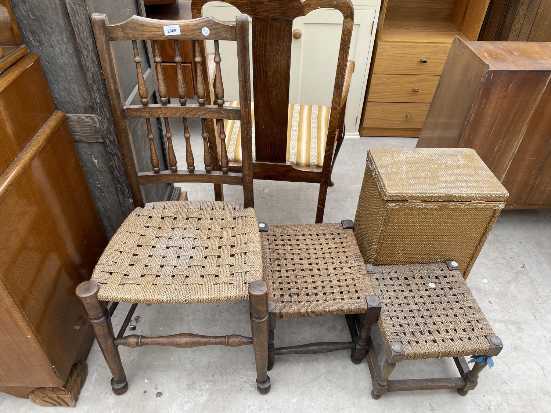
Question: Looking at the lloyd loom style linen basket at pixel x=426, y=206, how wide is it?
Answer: Roughly 0.44 m.

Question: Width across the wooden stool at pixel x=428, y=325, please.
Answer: Roughly 0.33 m.

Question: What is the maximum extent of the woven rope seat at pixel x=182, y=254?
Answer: Roughly 0.44 m.

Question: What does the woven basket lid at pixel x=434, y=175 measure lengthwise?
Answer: Roughly 0.39 m.

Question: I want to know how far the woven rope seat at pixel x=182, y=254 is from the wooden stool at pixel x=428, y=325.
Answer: Roughly 0.69 m.

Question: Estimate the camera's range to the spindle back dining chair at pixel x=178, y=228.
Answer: Roughly 1.45 m.

